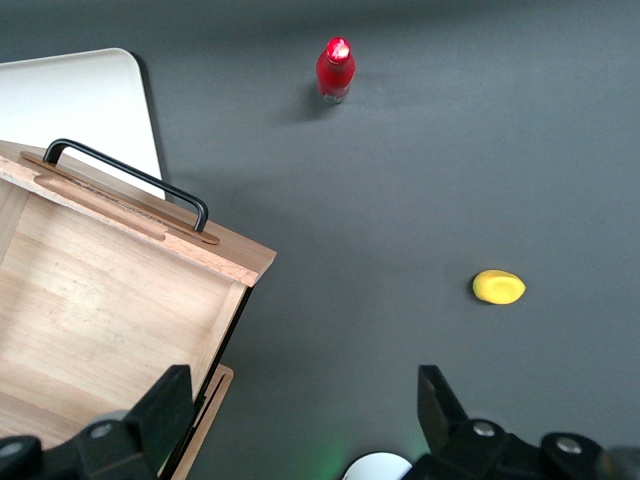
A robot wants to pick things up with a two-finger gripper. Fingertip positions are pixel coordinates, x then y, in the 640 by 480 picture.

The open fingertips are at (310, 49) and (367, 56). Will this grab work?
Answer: Yes

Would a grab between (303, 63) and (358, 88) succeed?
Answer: No

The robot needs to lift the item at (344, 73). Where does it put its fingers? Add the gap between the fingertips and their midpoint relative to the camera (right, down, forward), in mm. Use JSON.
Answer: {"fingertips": [[310, 44], [366, 68]], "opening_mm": 73, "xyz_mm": [17, -221, 462]}

